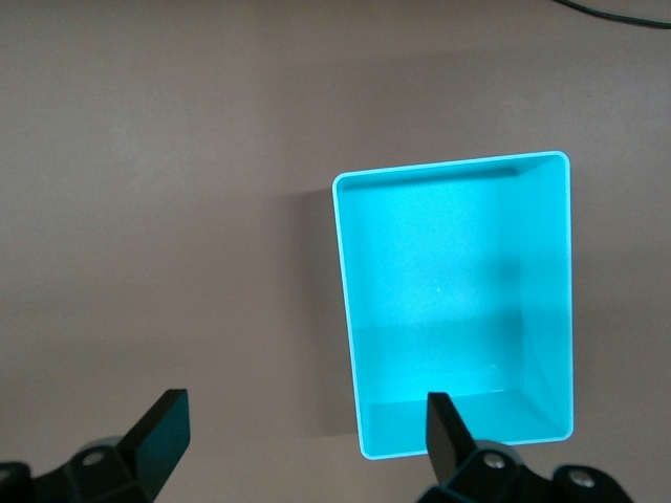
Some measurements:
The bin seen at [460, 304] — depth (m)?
0.525 m

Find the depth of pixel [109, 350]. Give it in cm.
53.7 cm

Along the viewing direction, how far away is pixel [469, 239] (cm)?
51.4 cm

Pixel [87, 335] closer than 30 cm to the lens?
no

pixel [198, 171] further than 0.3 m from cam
yes

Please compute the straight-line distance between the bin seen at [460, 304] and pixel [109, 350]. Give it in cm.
46.8 cm

